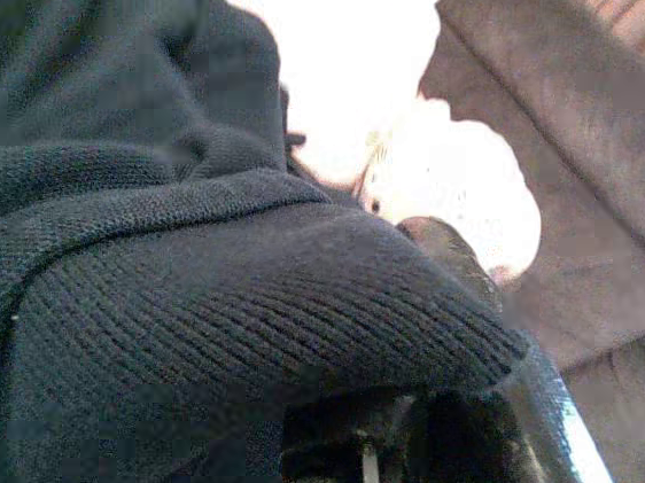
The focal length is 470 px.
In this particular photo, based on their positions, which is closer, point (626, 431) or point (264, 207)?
point (264, 207)

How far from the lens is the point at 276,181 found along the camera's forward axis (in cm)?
6.8

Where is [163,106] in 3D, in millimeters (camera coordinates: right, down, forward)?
(-32, -28, 94)

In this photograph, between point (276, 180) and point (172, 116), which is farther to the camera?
point (172, 116)

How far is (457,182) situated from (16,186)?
58.4cm

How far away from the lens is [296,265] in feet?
0.181

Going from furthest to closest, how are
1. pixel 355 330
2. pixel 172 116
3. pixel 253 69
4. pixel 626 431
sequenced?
pixel 626 431, pixel 253 69, pixel 172 116, pixel 355 330

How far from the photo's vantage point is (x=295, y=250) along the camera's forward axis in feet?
0.187

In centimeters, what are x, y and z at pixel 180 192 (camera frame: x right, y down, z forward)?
(-1.9, -0.7, 6.2)

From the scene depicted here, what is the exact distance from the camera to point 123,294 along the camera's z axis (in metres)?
0.053

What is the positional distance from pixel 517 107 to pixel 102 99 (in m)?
0.853

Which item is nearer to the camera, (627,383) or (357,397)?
(357,397)

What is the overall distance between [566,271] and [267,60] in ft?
2.288

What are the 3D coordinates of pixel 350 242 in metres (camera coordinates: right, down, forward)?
(0.004, 0.000, 0.058)

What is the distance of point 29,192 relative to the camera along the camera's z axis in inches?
2.43

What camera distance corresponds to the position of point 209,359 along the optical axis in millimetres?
50

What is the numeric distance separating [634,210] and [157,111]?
76.9 centimetres

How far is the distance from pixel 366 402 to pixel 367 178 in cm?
65.7

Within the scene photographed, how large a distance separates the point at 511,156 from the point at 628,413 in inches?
15.02

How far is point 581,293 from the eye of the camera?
2.269 feet

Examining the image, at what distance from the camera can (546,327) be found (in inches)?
27.70

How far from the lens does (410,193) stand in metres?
0.627

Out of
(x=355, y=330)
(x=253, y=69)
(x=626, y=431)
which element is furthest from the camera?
(x=626, y=431)
